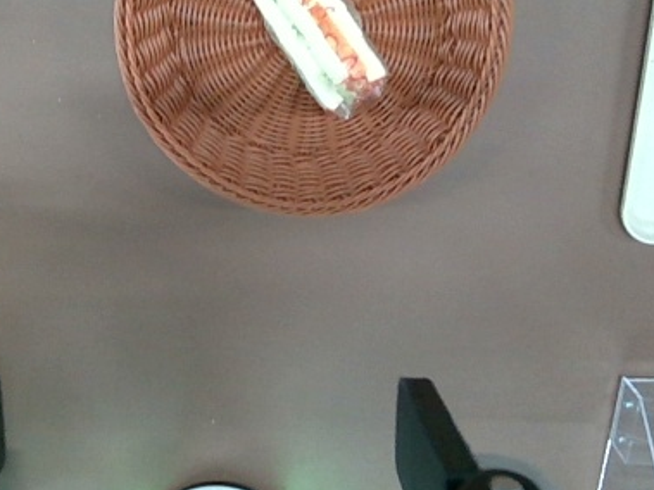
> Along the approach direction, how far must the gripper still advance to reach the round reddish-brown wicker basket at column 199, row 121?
400 mm
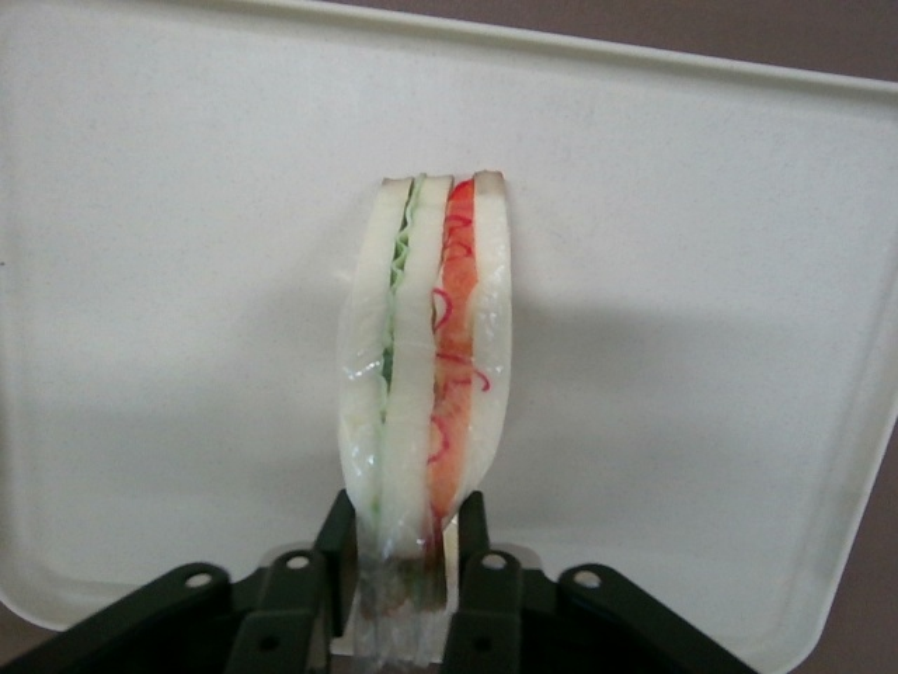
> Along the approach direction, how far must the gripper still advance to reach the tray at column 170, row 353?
68 mm
